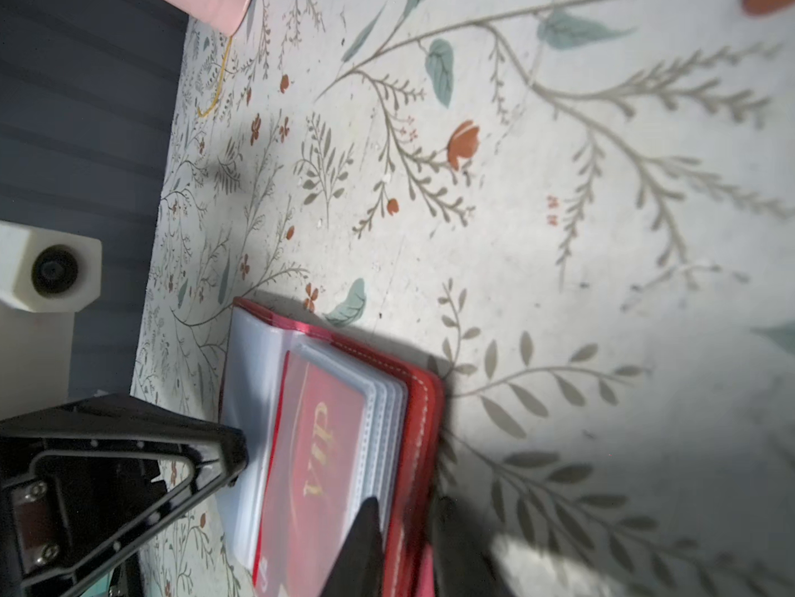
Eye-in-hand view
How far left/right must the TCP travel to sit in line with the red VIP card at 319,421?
left: 28 mm
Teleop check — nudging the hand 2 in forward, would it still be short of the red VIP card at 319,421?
no
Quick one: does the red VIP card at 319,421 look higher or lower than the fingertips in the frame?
higher
